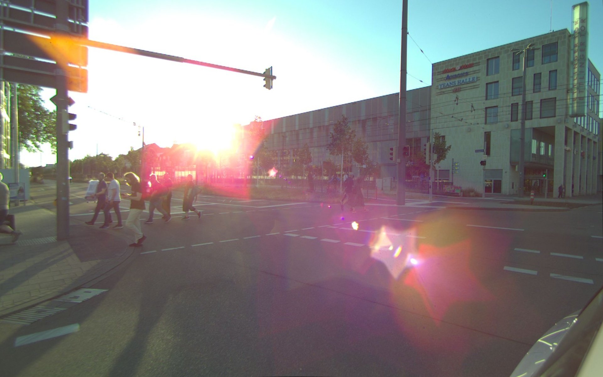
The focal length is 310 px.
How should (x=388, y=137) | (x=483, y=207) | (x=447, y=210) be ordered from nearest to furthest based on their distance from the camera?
(x=447, y=210), (x=483, y=207), (x=388, y=137)

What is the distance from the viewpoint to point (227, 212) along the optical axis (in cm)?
1390

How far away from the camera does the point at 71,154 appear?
27.7 ft

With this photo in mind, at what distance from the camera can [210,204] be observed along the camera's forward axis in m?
17.7

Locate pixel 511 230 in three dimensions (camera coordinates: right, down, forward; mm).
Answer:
(6124, 1244, 8941)

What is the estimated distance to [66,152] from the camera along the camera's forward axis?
8300mm

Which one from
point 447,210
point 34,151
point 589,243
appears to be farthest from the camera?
point 34,151

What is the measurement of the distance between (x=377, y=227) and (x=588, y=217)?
8969mm

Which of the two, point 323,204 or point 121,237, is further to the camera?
point 323,204

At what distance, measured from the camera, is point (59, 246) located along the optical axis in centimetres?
736

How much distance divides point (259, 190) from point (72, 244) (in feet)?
62.5

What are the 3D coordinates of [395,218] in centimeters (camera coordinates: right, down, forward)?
(361, 119, 1148)

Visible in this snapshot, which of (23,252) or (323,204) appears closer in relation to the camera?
(23,252)

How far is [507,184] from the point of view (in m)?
44.8

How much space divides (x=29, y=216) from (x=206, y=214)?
6.92m

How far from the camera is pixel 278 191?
25493mm

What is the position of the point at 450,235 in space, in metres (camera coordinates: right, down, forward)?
(4.04, 1.29, 8.20)

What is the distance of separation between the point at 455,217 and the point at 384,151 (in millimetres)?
49711

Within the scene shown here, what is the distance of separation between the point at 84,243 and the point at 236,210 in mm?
7406

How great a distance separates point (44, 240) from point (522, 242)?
11.7 m

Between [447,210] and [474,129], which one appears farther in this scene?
[474,129]

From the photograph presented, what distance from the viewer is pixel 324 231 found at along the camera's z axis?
29.3 ft

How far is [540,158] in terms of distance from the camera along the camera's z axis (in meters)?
43.9
